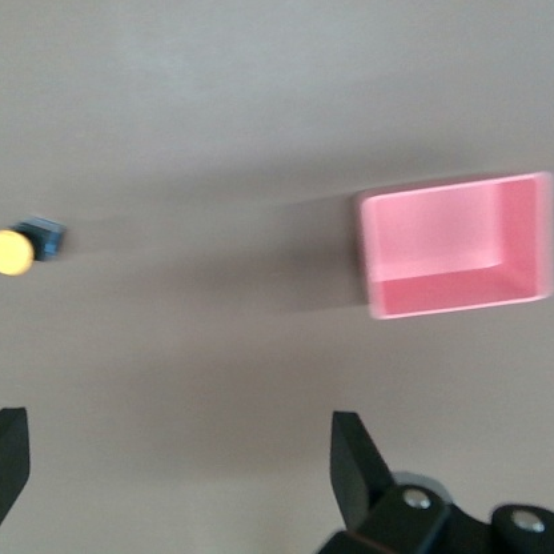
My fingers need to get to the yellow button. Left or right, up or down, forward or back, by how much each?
left: 16.5 cm, then up: 1.3 cm, then forward: 28.1 cm
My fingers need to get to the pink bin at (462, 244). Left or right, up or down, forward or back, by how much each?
right: 24.9 cm, then up: 1.4 cm, then forward: 33.2 cm
